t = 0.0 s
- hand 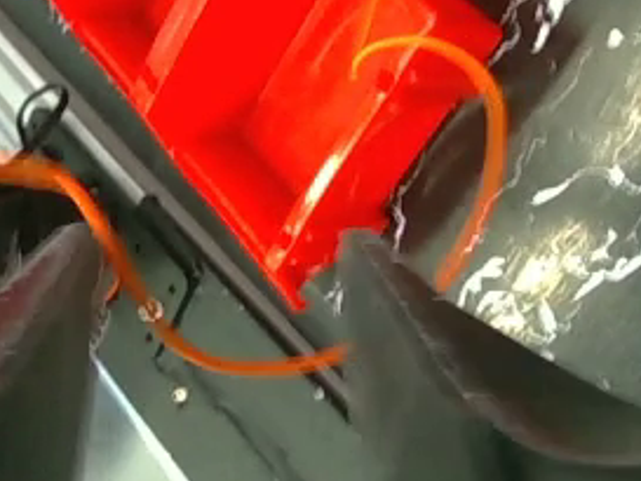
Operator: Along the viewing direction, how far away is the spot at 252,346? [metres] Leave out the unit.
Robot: 0.540
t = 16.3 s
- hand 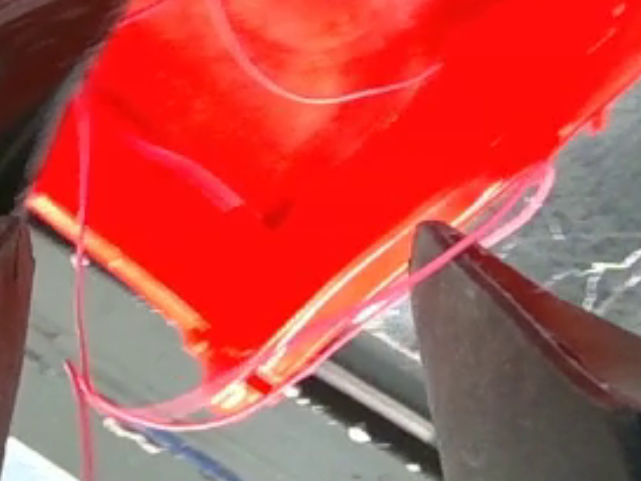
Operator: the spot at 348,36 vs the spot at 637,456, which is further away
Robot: spot at 348,36
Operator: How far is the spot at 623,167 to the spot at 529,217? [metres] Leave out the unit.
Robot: 0.029
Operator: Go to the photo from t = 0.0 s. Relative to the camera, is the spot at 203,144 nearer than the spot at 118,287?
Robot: Yes
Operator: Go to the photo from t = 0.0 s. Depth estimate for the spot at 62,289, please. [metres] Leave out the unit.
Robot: 0.115
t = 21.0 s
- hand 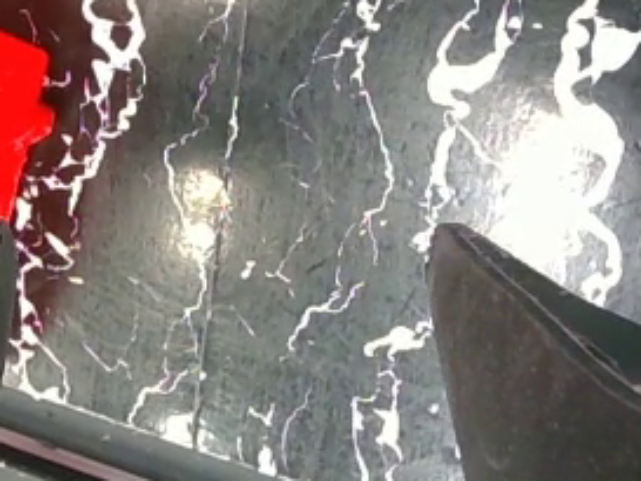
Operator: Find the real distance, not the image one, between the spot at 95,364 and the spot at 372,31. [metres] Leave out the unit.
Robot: 0.191
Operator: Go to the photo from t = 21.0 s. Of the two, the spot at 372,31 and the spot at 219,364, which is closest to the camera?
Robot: spot at 372,31
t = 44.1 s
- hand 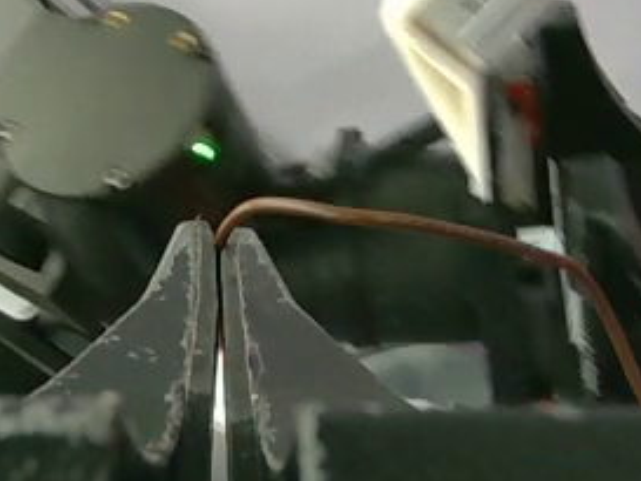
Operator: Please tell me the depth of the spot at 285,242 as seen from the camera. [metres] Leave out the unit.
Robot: 0.261
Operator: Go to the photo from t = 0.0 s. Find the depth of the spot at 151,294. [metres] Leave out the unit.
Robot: 0.587
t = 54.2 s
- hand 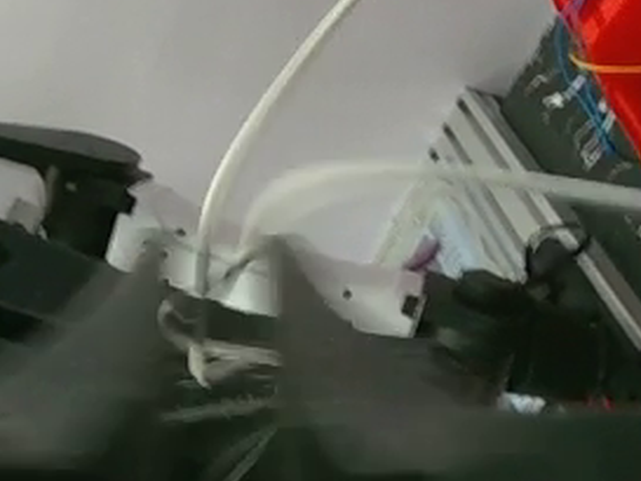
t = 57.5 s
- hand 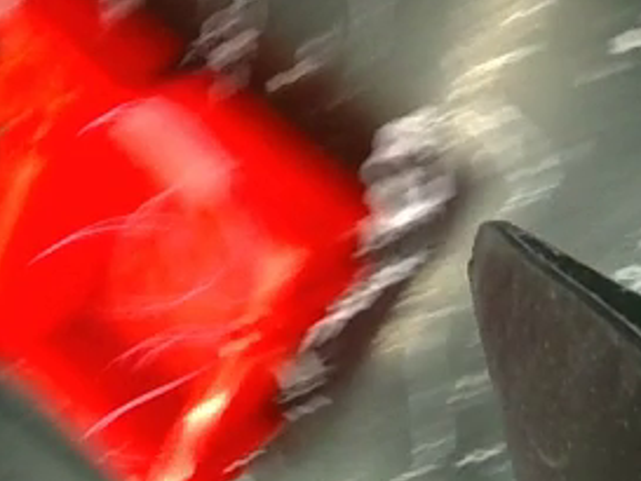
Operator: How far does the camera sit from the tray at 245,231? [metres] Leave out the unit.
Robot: 0.301
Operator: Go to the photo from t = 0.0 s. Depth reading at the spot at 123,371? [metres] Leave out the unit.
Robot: 0.616
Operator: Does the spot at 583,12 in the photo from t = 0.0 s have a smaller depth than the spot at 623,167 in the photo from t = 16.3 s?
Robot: No
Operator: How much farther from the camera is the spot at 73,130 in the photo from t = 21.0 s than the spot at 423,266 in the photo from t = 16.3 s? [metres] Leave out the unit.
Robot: 0.205
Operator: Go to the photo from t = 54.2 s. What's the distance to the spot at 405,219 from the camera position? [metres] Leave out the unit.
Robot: 0.935
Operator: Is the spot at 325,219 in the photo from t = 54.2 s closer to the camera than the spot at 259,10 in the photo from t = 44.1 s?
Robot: No
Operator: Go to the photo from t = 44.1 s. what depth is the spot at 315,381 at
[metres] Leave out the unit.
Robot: 0.087
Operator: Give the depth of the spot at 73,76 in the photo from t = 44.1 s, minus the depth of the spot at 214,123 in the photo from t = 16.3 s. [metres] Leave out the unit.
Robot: -0.050
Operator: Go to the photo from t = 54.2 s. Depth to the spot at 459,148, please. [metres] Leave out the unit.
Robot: 0.869
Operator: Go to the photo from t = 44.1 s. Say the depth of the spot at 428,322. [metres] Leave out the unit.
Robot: 0.257
